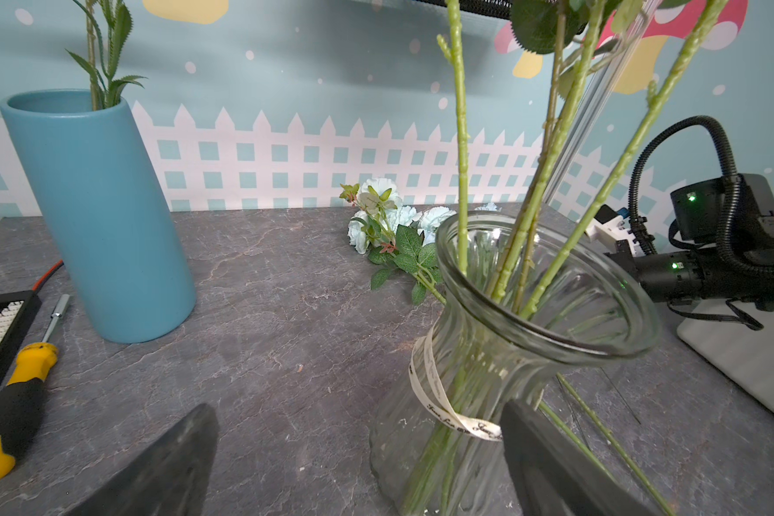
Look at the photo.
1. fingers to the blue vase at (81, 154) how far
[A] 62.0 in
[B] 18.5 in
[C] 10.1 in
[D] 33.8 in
[C] 10.1 in
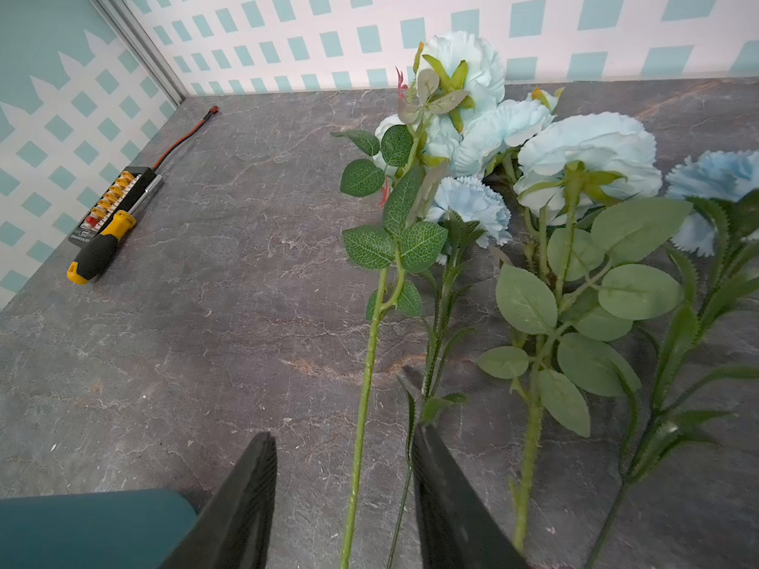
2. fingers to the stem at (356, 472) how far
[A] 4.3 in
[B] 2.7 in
[A] 4.3 in
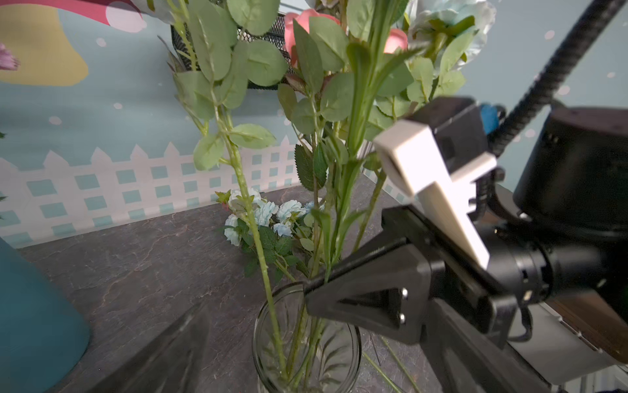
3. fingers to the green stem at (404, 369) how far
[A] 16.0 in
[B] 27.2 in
[A] 16.0 in
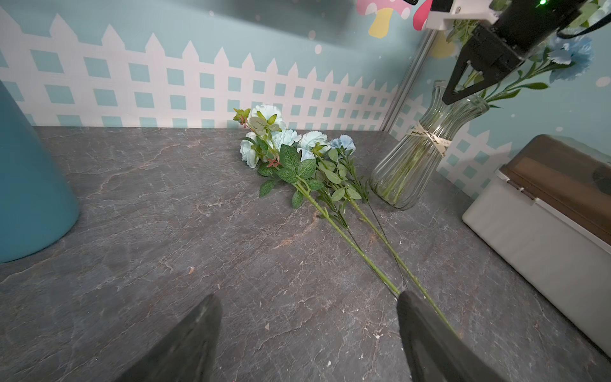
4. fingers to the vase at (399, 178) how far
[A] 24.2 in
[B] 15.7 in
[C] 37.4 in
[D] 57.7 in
[B] 15.7 in
